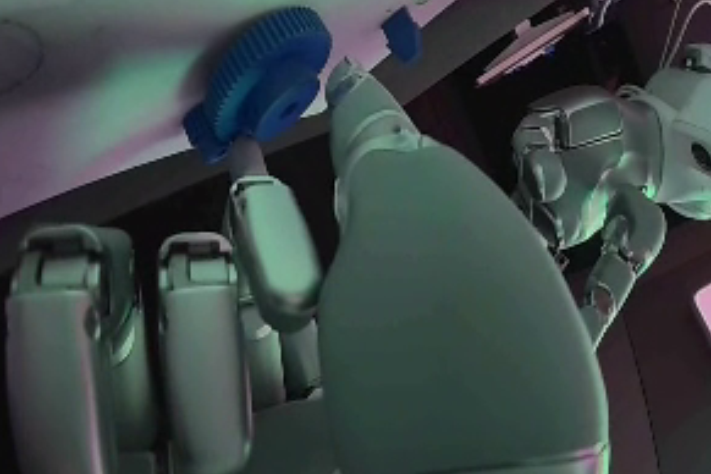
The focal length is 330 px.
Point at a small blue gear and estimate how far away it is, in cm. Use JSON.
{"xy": [269, 76], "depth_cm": 12.2}
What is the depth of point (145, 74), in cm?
9.9
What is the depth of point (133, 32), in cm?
7.9
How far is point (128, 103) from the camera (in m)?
0.107
